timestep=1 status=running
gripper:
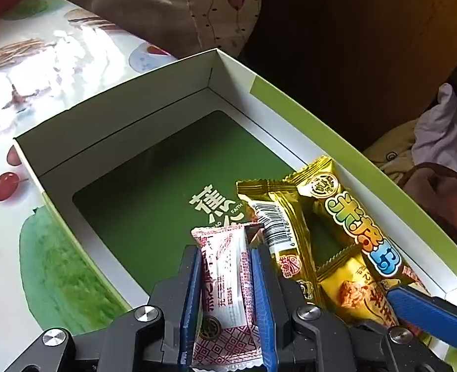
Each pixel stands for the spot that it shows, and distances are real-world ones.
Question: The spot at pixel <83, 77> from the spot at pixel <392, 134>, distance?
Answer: 826 millimeters.

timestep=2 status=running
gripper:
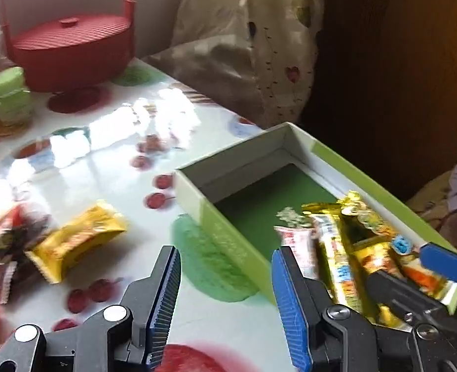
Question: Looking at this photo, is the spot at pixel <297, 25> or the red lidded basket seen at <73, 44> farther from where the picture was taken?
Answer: The spot at pixel <297, 25>.

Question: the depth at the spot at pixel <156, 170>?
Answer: 294 millimeters.

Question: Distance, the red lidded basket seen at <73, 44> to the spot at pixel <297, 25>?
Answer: 494 millimeters.

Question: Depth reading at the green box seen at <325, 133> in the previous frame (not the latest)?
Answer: 178 millimeters.

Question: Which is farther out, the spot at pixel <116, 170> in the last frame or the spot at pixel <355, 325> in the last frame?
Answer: The spot at pixel <116, 170> in the last frame.

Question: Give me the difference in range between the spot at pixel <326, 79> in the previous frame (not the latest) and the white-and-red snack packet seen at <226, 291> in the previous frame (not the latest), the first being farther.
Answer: 722 millimeters.

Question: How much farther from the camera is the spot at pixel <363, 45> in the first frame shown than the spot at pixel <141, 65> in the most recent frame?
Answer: 221 millimeters.

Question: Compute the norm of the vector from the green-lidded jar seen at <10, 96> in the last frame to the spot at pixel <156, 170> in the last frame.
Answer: 228 millimeters.

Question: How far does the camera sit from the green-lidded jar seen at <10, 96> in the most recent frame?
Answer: 300 millimeters.

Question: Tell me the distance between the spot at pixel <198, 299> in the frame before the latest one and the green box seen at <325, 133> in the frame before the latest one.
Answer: 129 millimeters.

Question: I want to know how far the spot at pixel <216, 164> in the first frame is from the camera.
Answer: 183 millimeters.

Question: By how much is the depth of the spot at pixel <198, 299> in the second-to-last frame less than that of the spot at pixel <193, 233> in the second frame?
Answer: 153 millimeters.

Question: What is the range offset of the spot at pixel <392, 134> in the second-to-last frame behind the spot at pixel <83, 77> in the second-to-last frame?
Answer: 578 millimeters.

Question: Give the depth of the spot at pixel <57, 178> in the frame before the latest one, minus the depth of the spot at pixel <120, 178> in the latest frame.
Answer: -132 millimeters.

